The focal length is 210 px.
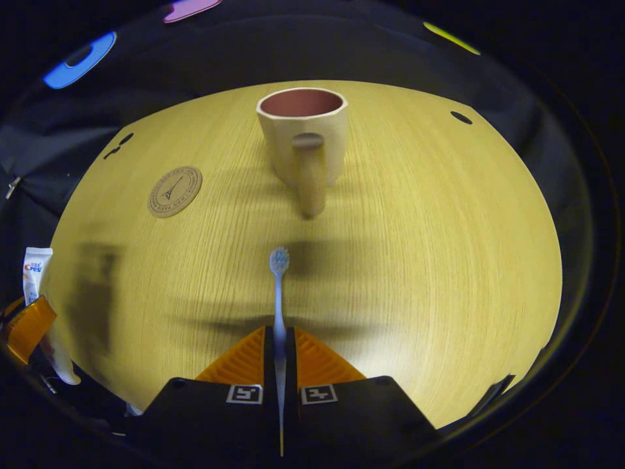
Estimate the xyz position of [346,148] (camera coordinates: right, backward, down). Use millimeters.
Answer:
(49, -256, -129)

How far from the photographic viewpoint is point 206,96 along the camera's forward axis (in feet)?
1.28

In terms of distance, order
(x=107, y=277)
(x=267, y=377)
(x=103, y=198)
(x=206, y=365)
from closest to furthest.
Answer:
1. (x=267, y=377)
2. (x=206, y=365)
3. (x=107, y=277)
4. (x=103, y=198)

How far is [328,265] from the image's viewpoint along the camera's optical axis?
19.1 cm

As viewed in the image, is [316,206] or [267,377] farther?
[316,206]

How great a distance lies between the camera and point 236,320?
0.553 ft

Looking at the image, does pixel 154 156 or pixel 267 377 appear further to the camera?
pixel 154 156

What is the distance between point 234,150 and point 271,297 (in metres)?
0.23

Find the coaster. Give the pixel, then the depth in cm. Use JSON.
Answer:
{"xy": [176, 191], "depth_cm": 23.9}

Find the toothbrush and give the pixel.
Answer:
(279, 292)

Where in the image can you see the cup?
(303, 133)

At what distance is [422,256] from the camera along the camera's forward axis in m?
0.19

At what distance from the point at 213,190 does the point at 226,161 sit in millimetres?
56

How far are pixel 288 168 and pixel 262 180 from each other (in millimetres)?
54

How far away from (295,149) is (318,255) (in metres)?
0.11

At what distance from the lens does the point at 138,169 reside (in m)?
0.28

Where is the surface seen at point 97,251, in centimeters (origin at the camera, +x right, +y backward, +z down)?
(-34.3, -20.3, 2.9)

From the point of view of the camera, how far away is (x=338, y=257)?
0.634ft

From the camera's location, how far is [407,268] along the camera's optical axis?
0.609 ft

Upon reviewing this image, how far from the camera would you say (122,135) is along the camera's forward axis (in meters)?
0.37
